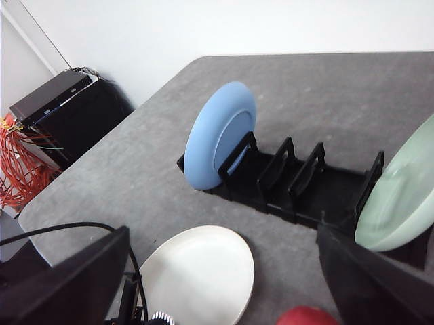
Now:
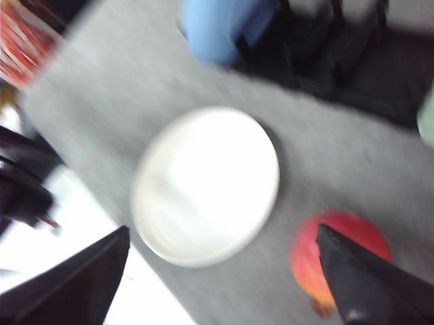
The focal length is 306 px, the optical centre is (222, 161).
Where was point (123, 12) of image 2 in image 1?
[125, 145]
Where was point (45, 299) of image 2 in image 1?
on the gripper
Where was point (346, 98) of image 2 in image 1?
[302, 215]
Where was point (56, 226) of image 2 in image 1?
out of view
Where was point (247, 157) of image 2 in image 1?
[228, 263]
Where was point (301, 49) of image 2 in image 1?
[267, 178]
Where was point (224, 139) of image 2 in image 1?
[208, 248]
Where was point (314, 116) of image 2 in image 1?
[280, 228]
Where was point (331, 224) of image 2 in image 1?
[297, 313]
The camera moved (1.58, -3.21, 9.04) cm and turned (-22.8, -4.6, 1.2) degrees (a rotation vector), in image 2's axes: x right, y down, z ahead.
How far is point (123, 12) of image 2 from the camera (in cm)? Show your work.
Match in image 1: (125, 145)
Lens distortion: small
Without the rotation = (125, 145) rotated by (22.8, 4.6, -1.2) degrees = (141, 17)
Shift in x = 141 − 123 = 18 px
Pixels from centre = 141 − 222 = -81 px
Depth = (focal length × move right − pixels from centre × move ahead) ÷ shift = (306 × 1.58 − (-81) × 9.04) ÷ 18 = (483.48 − (-732.24)) ÷ 18 = 1215.72 ÷ 18 = 67.5 cm
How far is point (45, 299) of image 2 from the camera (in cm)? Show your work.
Match in image 1: it moves with the camera, so can't triangulate
Depth by eye ≈ 7.3 cm
